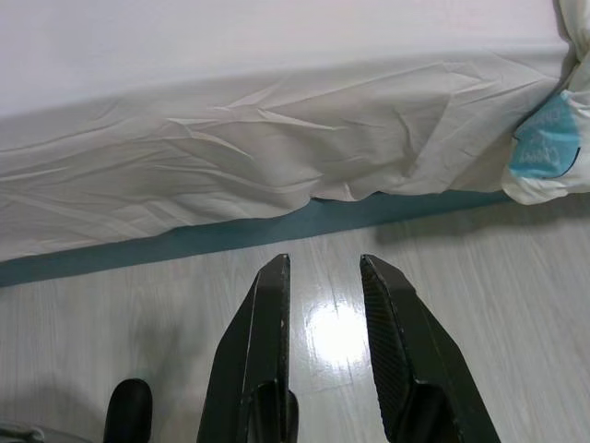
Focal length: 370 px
<question>Who's farther from the camera here, point (340, 371) or point (229, 96)?</question>
<answer>point (340, 371)</answer>
<question>Quick one: depth of point (312, 392), in m?</question>
<answer>0.645 m</answer>
<question>Depth of point (421, 271) from the viewer, in m?</question>
<answer>0.725 m</answer>
<question>Give an estimate of the distance between point (488, 342) and point (574, 317). (Unit: m)</question>
<answer>0.183 m</answer>
<question>Determine whether point (574, 317) is located at a distance greater than 2 m from the camera. Return a boolean.</question>
<answer>false</answer>
<question>Let me know the depth of point (488, 342). (Unit: m)</question>
<answer>0.688 m</answer>
<question>What's the straight distance from point (340, 371) over to point (229, 96), in m?</question>
<answer>0.529 m</answer>
